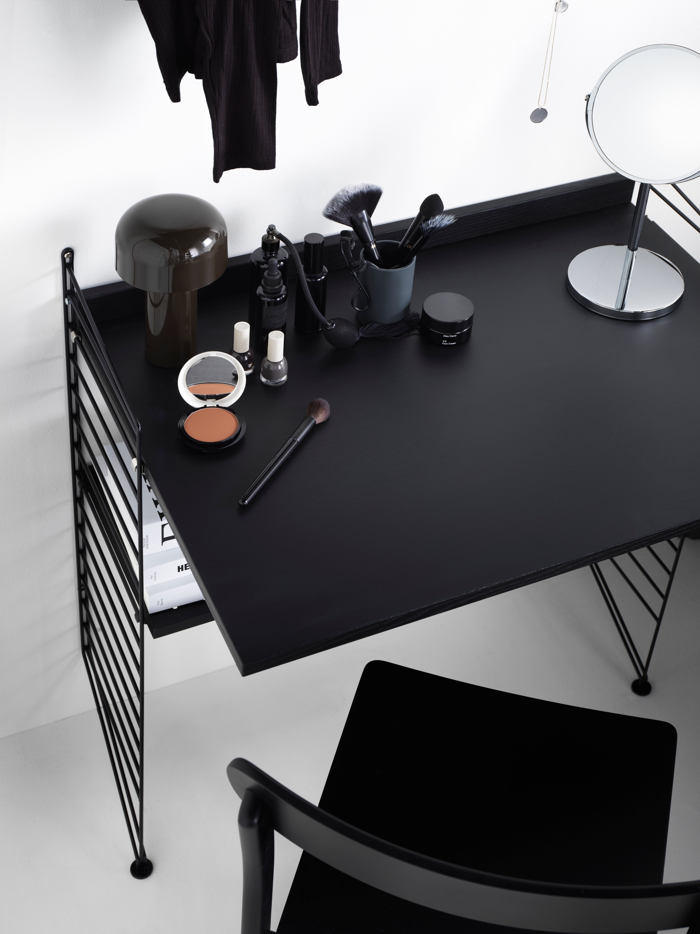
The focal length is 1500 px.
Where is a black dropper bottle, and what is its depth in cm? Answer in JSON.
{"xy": [313, 285], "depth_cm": 193.5}
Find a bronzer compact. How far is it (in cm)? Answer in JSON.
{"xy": [211, 401], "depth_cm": 184.4}
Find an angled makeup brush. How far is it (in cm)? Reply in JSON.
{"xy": [288, 446], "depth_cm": 181.5}
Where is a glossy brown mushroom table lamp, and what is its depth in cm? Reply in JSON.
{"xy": [171, 267], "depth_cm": 175.6}
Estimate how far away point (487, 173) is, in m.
2.113
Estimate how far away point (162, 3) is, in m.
1.654
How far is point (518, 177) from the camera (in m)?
2.142
